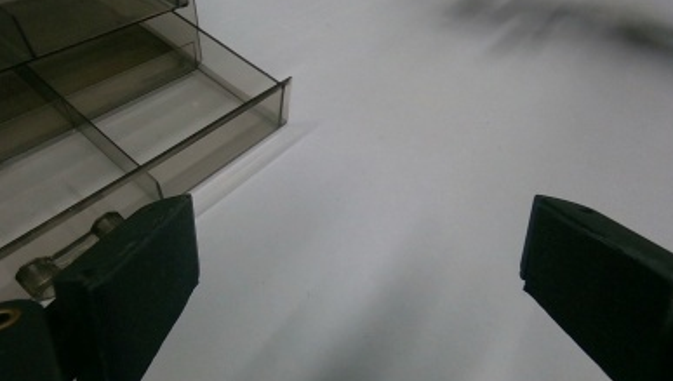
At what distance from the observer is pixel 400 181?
195mm

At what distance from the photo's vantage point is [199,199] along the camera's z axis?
6.69 inches

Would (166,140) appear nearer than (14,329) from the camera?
No

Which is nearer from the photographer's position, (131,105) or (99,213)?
(99,213)

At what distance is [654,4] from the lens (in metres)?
0.409

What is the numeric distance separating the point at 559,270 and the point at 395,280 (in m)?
0.083

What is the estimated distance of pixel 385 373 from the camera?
0.135 metres

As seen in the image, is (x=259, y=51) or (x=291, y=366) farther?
(x=259, y=51)

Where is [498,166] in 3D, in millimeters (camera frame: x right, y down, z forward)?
(90, -14, 213)

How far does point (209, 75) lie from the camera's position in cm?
22.0

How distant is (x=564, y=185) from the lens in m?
0.212

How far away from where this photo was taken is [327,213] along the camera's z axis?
176mm

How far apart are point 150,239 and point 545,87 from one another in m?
0.286

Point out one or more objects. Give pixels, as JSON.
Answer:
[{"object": "clear box", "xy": [89, 136]}]

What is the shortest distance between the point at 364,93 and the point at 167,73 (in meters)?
0.118

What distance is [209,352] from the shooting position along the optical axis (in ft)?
0.428

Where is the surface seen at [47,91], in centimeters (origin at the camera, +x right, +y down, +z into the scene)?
(-13.4, -4.6, 17.0)

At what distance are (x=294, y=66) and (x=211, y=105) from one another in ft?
0.214
